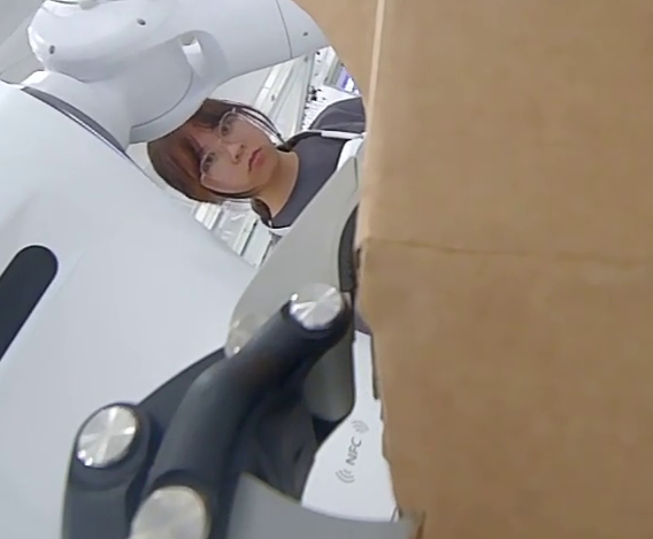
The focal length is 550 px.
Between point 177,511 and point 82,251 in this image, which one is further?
point 82,251

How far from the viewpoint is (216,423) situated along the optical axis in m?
0.07

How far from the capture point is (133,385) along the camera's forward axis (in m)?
0.35

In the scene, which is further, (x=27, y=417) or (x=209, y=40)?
(x=209, y=40)

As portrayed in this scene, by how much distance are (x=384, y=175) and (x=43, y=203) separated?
30.8 cm

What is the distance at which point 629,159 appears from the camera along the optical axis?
0.07 metres

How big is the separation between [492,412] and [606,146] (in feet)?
0.12

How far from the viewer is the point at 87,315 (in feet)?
1.10

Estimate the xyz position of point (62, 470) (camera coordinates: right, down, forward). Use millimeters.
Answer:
(-139, 103, 329)

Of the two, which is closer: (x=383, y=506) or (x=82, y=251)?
(x=82, y=251)

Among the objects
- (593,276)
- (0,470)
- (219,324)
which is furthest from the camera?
(219,324)

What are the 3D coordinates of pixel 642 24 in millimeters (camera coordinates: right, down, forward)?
(51, -39, 77)

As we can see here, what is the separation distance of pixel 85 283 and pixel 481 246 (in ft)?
1.03

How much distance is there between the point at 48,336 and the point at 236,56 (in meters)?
0.27

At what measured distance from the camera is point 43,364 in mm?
321

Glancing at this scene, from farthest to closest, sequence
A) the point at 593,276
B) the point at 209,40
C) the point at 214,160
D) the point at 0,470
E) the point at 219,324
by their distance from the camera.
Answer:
the point at 214,160 → the point at 209,40 → the point at 219,324 → the point at 0,470 → the point at 593,276

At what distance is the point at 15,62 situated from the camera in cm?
444.0

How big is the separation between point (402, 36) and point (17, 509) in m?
0.33

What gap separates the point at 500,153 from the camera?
6.7 cm

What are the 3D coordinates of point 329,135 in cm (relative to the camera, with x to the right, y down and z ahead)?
(-0.4, -24.4, 96.9)

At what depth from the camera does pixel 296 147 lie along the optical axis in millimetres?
988

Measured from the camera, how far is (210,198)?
960 millimetres

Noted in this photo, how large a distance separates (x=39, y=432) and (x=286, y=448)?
282mm
